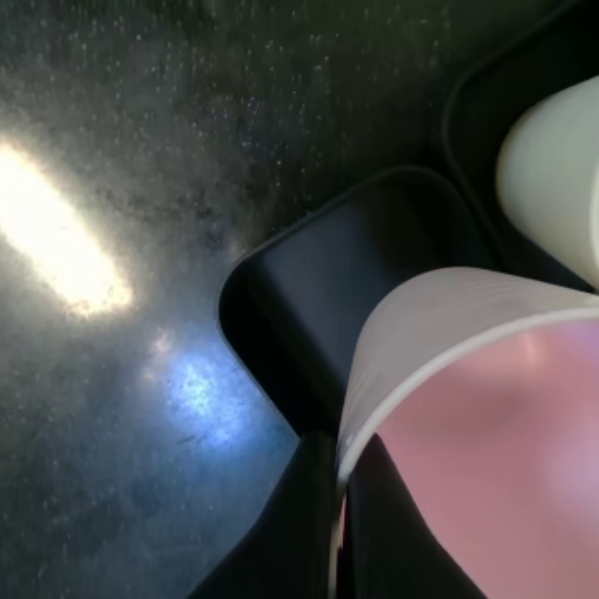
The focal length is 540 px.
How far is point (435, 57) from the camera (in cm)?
20.0
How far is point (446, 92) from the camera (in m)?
0.203
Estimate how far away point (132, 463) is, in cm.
22.6
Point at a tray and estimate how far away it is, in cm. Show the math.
Position in the image: (395, 232)
Opposite edges: (256, 378), (452, 186)
Size in the image = √((452 − 256)² + (378 − 186)²) = 274 px
Physical size ≈ 10.8 cm
Depth = focal length × physical size / size in the image = 540 × 10.8 / 274 = 21.3 cm
